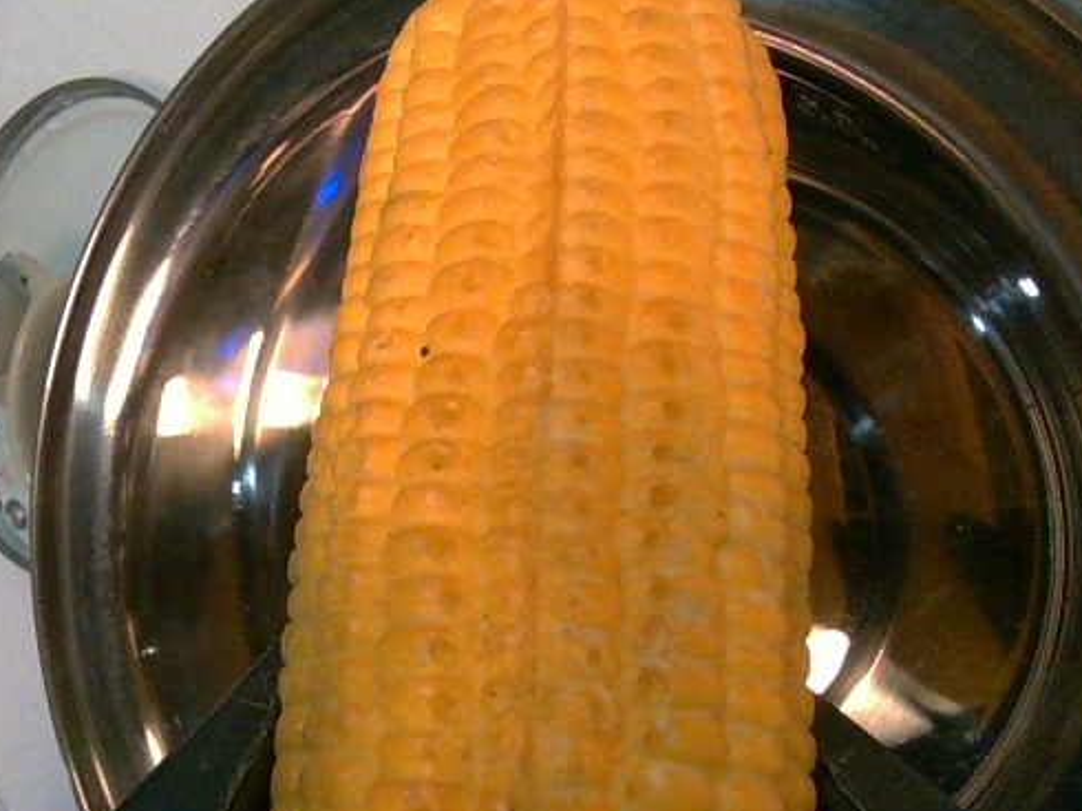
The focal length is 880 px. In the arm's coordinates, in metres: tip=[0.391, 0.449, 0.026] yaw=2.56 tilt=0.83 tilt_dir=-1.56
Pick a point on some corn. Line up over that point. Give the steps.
Corn: pixel (544, 774)
Spot straight below the gripper: (513, 663)
Gap right in the picture ≈ 0.019 m
Gap up in the picture ≈ -0.005 m
Picture right, in the arm's axes = (cos(yaw), sin(yaw)) = (cos(2.56), sin(2.56)) = (-0.836, 0.549)
Picture up, in the arm's axes = (-sin(yaw), cos(yaw)) = (-0.549, -0.836)
Move = gap right × picture right + gap up × picture up = 0.019 × (-0.836, 0.549) + (-0.005) × (-0.549, -0.836) = (-0.013, 0.015) m
Goal = tip + move = (0.391, 0.449) + (-0.013, 0.015) = (0.378, 0.464) m
Length of the move = √((-0.013)² + 0.015²) = 0.01985 m
Lined up before the move (within 0.02 m)? 0.01985 < 0.02, so yes
